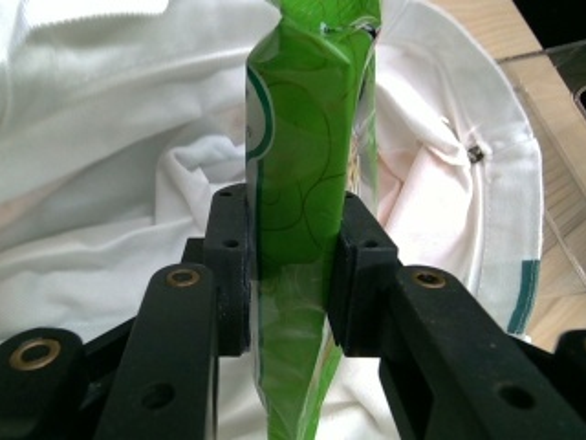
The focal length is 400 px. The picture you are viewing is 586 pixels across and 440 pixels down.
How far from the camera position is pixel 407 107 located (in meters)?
0.235

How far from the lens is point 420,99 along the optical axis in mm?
238

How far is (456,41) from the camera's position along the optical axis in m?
0.213

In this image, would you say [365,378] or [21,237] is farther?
[365,378]

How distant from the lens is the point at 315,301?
0.095m

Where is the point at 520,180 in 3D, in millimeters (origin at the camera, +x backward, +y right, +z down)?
(-223, 121, -21)

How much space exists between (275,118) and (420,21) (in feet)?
0.552

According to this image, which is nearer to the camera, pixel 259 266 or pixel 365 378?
pixel 259 266

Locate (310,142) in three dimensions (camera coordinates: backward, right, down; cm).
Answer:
(-7.9, 0.3, -1.5)

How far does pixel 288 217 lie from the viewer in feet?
0.285

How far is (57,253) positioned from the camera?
0.151 metres

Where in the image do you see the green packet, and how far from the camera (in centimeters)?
(304,165), 8.2 centimeters

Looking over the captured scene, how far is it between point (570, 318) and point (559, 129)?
223 millimetres

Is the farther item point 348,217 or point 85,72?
point 85,72

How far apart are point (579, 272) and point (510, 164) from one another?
23.7 centimetres

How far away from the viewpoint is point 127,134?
15.9 centimetres

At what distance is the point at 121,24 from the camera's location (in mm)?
131

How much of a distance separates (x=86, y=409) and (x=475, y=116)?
240mm
